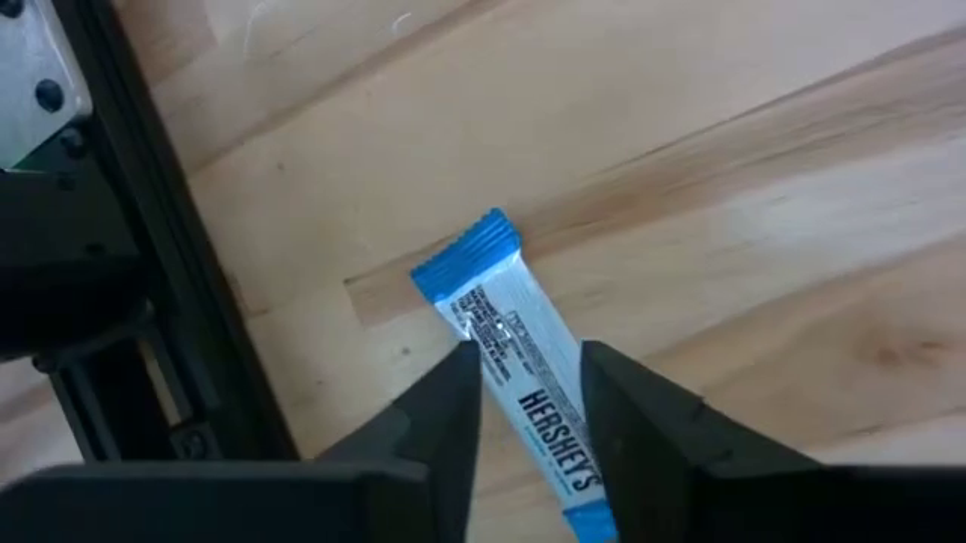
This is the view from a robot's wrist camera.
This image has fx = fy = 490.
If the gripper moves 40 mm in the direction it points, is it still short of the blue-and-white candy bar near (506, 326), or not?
no

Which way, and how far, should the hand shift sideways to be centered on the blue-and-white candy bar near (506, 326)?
It's 5 mm to the left.

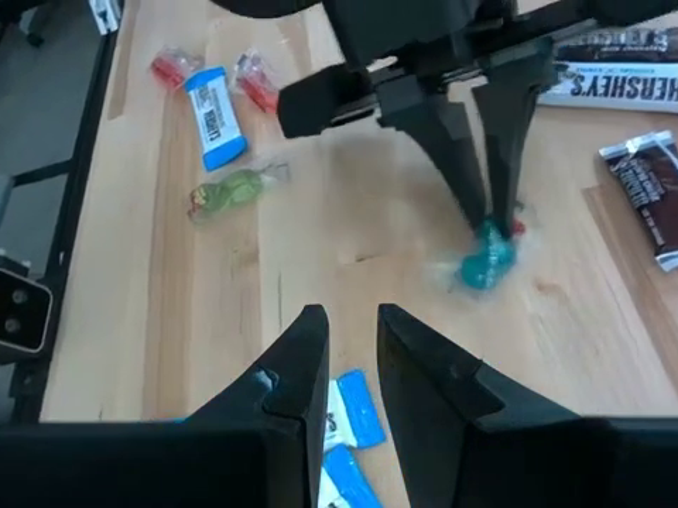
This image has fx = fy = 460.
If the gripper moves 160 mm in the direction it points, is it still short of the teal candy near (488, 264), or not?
no

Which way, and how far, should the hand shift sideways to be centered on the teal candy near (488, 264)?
It's 70 mm to the right.

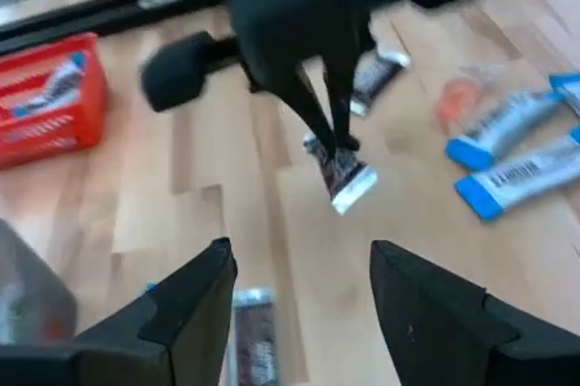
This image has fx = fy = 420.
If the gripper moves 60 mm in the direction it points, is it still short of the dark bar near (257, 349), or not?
yes

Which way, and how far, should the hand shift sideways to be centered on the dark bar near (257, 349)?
It's 14 mm to the left.

